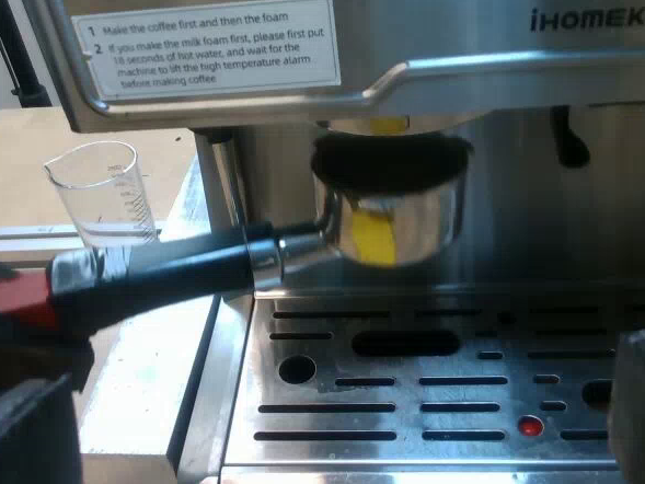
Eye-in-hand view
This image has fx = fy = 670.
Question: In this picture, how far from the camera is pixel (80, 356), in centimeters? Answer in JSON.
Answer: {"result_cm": 24.4}

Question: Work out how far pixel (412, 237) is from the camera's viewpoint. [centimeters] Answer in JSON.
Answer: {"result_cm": 24.5}

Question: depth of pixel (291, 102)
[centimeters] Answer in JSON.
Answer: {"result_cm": 19.4}

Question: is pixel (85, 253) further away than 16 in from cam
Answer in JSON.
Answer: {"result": false}

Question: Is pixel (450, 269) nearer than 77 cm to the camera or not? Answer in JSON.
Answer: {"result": true}

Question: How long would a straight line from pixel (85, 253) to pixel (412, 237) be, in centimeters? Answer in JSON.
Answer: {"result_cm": 12.2}

